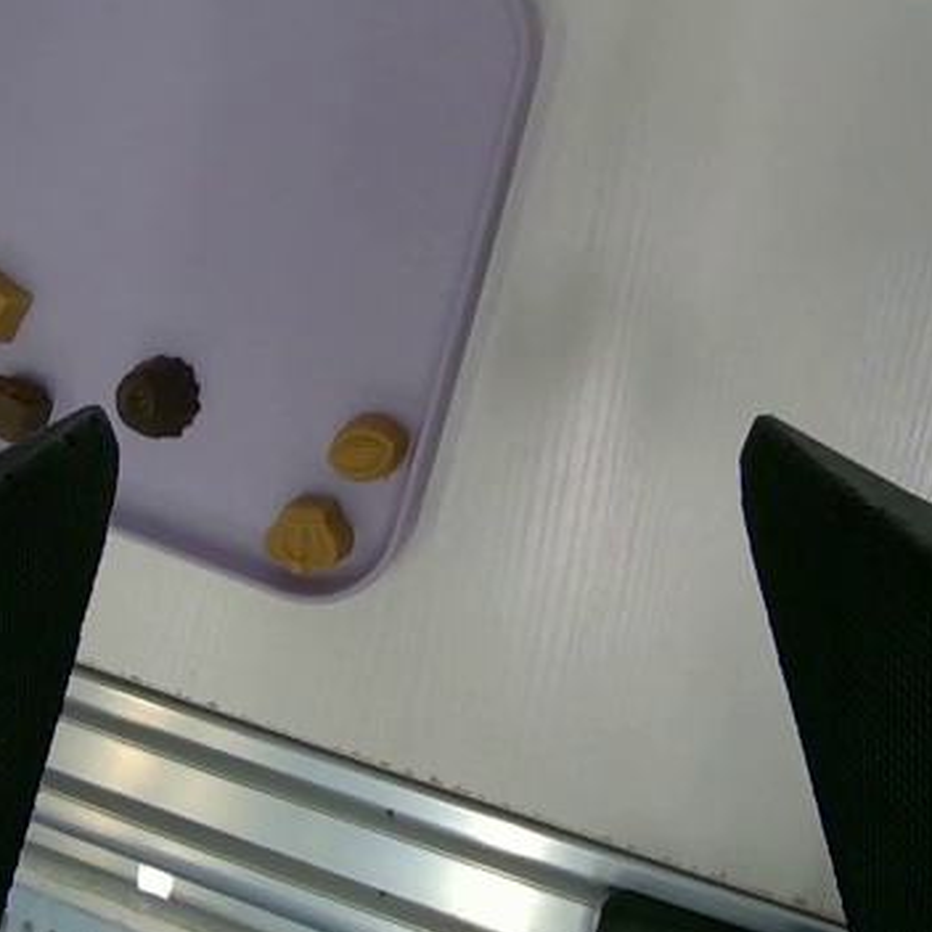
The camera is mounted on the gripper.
Which edge of the photo, right or left, is the lilac tray at (218, 117) farther from? Answer: right
Does the right side of the frame lie nearer to the lilac tray at (218, 117) than the left side does? Answer: no
